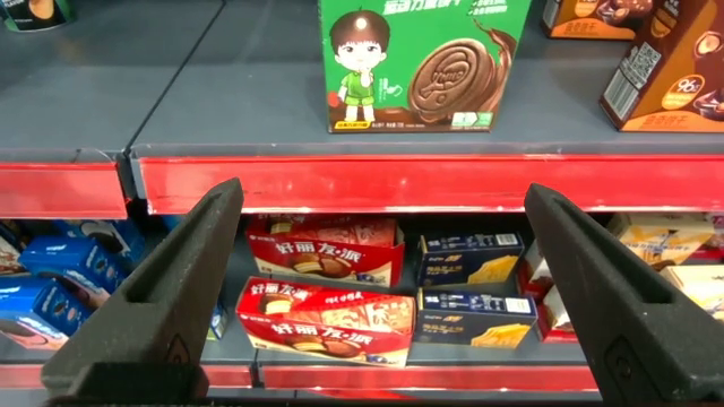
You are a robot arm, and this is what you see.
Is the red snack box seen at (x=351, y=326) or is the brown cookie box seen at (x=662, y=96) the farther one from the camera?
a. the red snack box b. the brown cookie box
a
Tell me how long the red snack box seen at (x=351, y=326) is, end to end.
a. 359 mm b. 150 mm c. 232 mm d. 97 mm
c
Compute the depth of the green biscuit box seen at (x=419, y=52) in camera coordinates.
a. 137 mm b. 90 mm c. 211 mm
c
